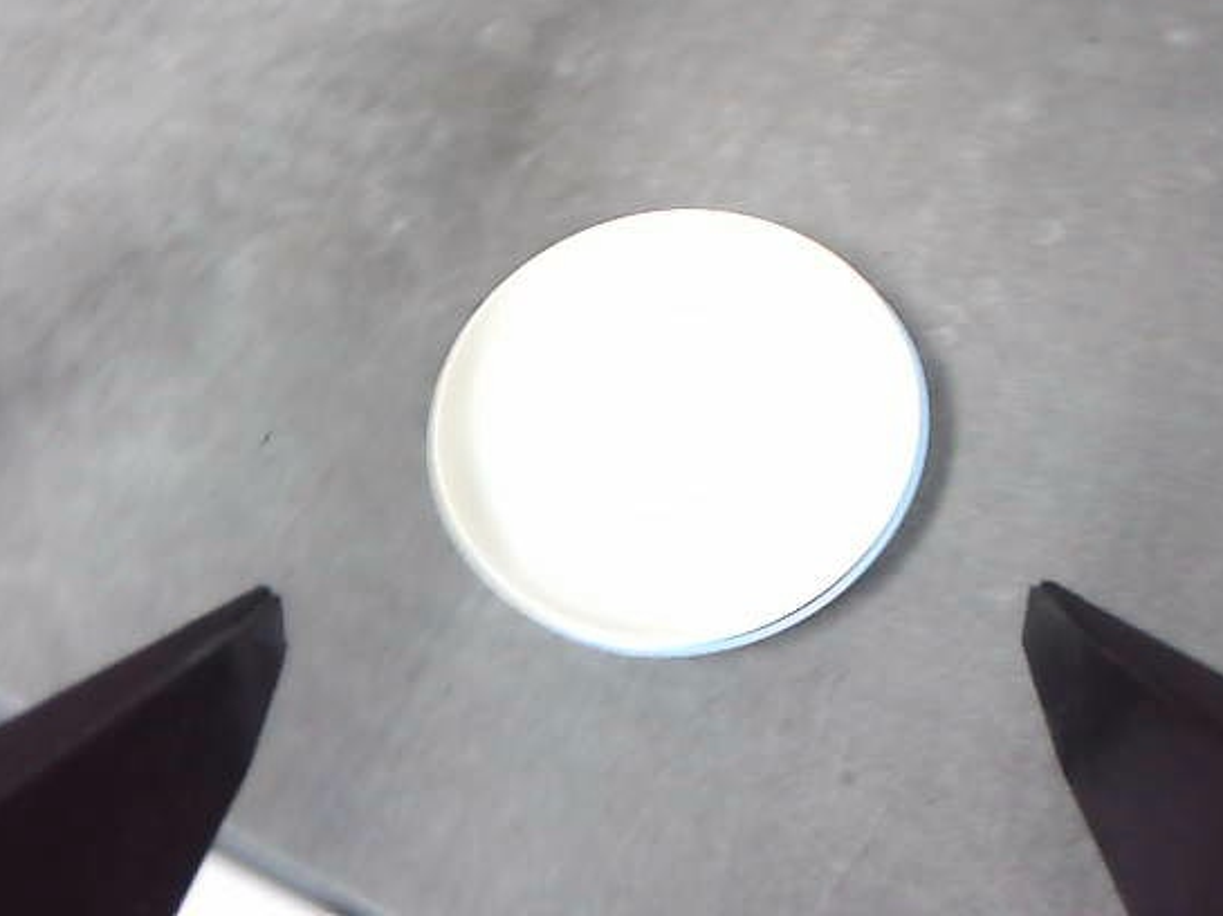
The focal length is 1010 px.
<question>I need the width of the white plate seen at (676, 443). In cm, please. Reply in plain English.</question>
<answer>The white plate seen at (676, 443) has a width of 20.7 cm.</answer>
<question>Camera-to-white plate seen at (676, 443) range in cm? Reply in plain English.</question>
<answer>The picture puts the white plate seen at (676, 443) at a depth of 45.0 cm.</answer>
